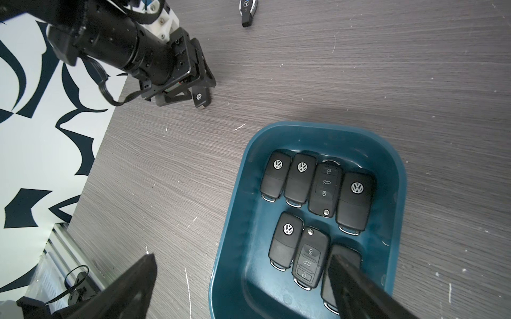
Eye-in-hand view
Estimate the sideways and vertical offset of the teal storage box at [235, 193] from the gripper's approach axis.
1.8 cm to the left and 4.9 cm down
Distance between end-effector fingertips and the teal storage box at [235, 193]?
approximately 13.4 cm
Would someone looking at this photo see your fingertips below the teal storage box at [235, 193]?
yes
